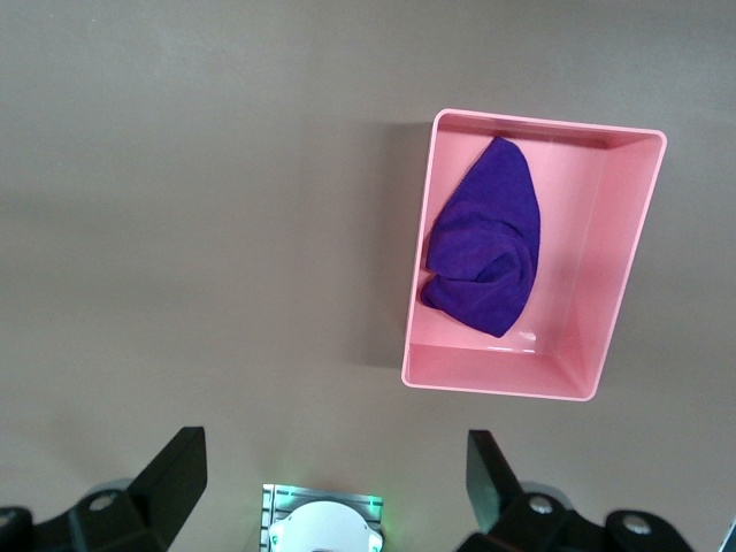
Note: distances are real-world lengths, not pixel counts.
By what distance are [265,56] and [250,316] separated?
0.336m

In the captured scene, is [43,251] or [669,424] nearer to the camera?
[43,251]

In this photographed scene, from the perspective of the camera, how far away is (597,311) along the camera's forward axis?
0.546 meters

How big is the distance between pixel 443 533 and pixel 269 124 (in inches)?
27.36

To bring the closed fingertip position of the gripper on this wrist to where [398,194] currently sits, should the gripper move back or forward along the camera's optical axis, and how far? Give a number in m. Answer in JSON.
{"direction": "forward", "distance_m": 0.409}

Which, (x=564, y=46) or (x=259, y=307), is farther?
(x=259, y=307)

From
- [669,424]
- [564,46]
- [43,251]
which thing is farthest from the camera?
[669,424]

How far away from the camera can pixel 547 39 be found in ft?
1.682

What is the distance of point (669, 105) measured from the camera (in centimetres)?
53.3

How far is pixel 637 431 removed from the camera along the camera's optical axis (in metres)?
0.676

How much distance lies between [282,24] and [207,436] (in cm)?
59.0

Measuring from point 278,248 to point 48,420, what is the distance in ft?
1.537

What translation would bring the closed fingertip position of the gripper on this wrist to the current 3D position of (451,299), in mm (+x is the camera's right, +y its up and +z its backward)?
(116, 31, -418)

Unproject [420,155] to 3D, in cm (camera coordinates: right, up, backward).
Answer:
(6.2, 15.3, -55.7)

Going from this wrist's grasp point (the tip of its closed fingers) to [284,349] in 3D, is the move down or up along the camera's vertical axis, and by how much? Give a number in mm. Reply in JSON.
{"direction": "down", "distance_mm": 43}

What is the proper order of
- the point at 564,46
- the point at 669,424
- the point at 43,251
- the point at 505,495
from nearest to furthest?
1. the point at 505,495
2. the point at 564,46
3. the point at 43,251
4. the point at 669,424

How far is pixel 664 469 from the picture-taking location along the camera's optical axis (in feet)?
2.286

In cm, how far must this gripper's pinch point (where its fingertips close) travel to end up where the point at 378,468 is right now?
59.4

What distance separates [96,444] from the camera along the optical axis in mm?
700

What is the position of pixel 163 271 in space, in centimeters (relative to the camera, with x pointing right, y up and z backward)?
(-28.3, 0.8, -60.6)

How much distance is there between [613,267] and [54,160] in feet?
2.305

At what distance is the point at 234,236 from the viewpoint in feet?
1.933

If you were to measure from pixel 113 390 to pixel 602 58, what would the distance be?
803 millimetres

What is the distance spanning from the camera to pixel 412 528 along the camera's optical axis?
743mm

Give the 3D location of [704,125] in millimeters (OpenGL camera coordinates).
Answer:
(408, 186, -539)

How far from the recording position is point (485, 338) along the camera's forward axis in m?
0.633

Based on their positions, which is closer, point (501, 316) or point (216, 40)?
point (216, 40)
